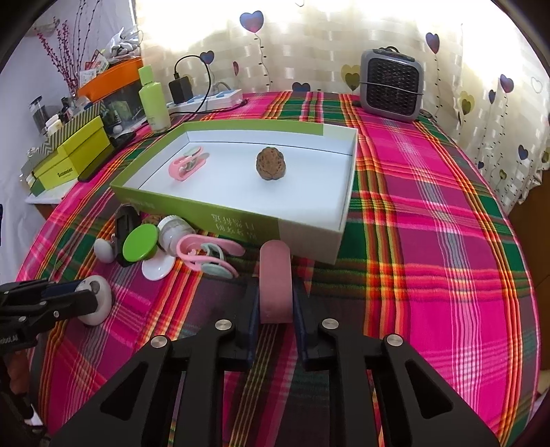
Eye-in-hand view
When the walnut @ (x=271, y=163) and the grey heater @ (x=391, y=85) are compared by camera distance, the farther is the grey heater.
The distance of the pink block @ (x=275, y=281) from the green bottle @ (x=155, y=99) is about 42.2 centimetres.
Along the camera's viewing axis, the pink block @ (x=275, y=281) is 11.3 centimetres out.
The range from the camera to the pink clip @ (x=188, y=166) is 21.9 centimetres.
distance from the grey heater @ (x=391, y=85) to the power strip @ (x=205, y=99) is roughly 38.6 centimetres
The Euclidean distance from the pink clip @ (x=188, y=166) to the surface at (x=420, y=251) measures 24.4 centimetres.
